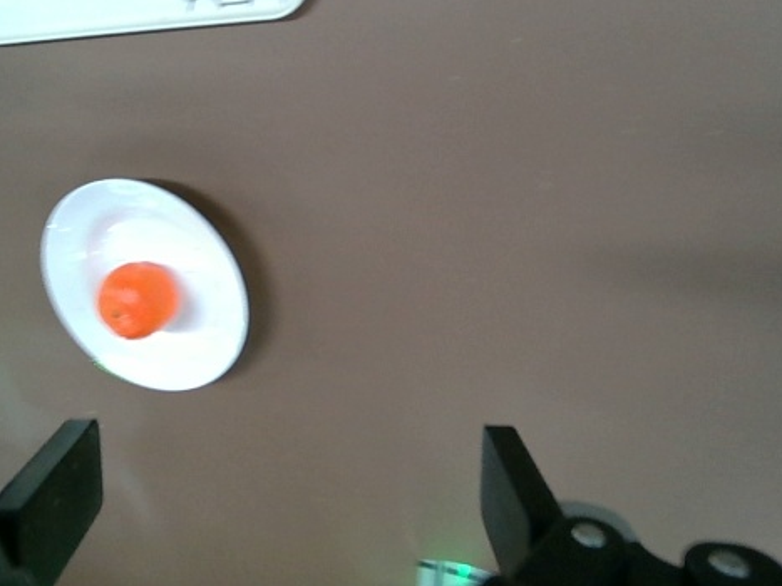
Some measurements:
**which is narrower irl: the small round bright orange fruit at (139, 292) or the plate at (109, 225)?**
The small round bright orange fruit.

**Should the small round bright orange fruit at (139, 292) go left or right if it is to be horizontally centred in this photo?**
Right.

**Hey, how would you shift the small round bright orange fruit at (139, 292) so it ends up where the plate at (109, 225) is? Use the camera's left/right, up/down and forward/back. A rough figure will do.**
Left 4cm, up 6cm, forward 4cm.

